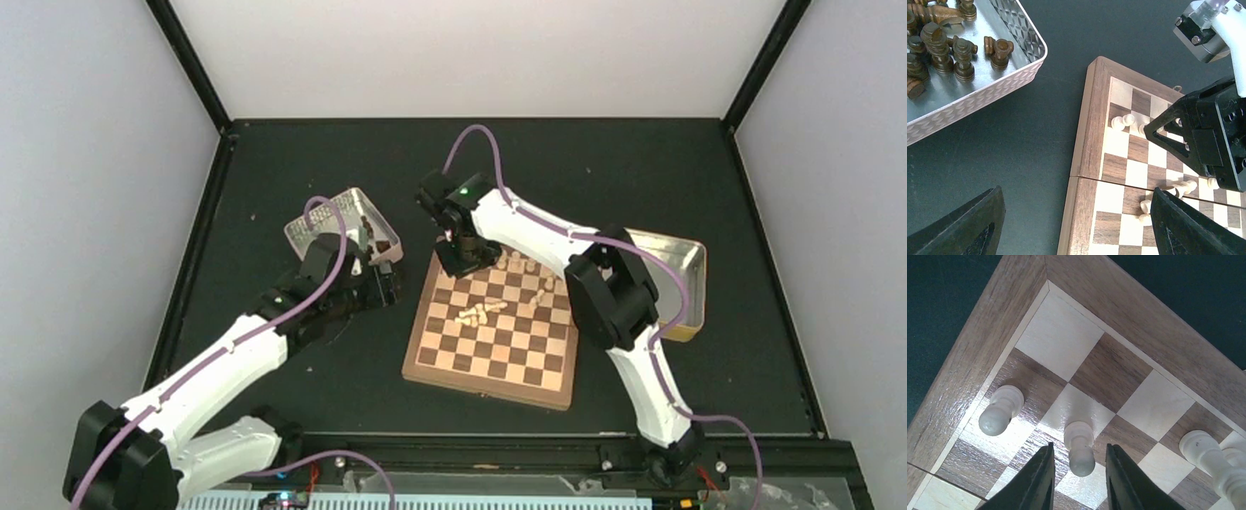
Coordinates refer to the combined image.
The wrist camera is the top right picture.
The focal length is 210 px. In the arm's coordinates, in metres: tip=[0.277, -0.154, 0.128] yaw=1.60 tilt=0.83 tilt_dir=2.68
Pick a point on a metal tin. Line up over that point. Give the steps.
Metal tin: at (1013, 74)
Spot straight below the gripper: (1022, 191)
Error right in the picture ≈ -0.025 m
Error up in the picture ≈ 0.093 m
Picture right, in the arm's axes = (cos(yaw), sin(yaw)) = (cos(1.60), sin(1.60)) = (-0.029, 1.000)
Picture up, in the arm's axes = (-sin(yaw), cos(yaw)) = (-1.000, -0.029)
Move = error right × picture right + error up × picture up = -0.025 × (-0.029, 1.000) + 0.093 × (-1.000, -0.029) = (-0.092, -0.028) m
New position = tip + move = (0.277, -0.154) + (-0.092, -0.028) = (0.185, -0.182) m
Length of the move = √((-0.092)² + (-0.028)²) = 0.096 m
Lined up before the move (within 0.02 m)? 0.096 ≥ 0.02, so no
